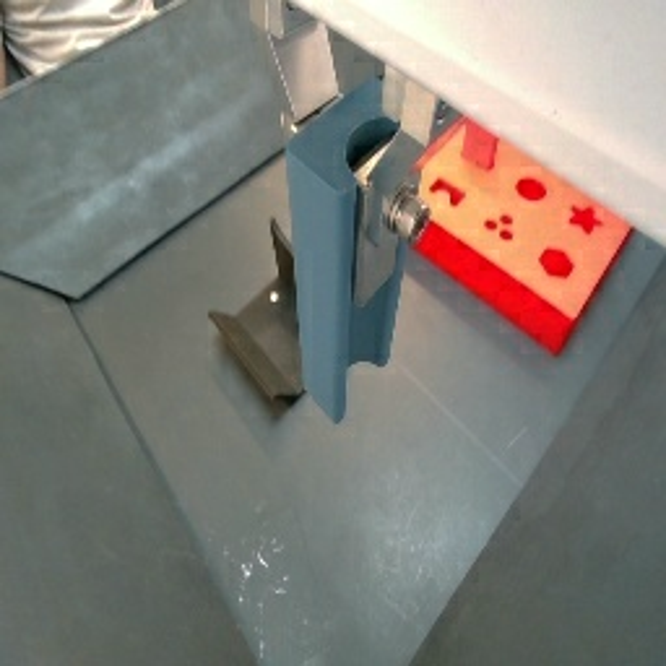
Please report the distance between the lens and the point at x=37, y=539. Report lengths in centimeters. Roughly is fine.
30 centimetres
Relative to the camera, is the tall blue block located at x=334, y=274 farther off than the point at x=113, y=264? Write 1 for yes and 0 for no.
0
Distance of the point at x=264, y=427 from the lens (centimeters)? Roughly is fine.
43 centimetres
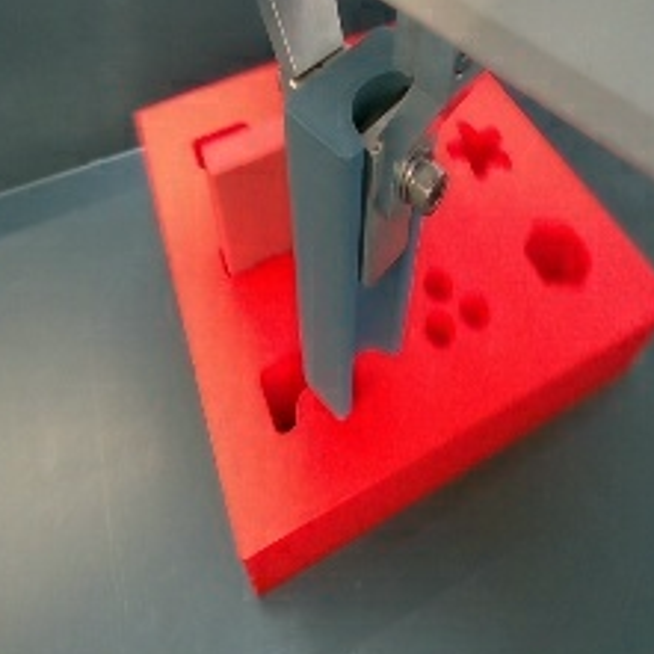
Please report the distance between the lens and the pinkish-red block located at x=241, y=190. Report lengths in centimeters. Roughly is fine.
21 centimetres
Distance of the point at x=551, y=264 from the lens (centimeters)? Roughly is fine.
26 centimetres
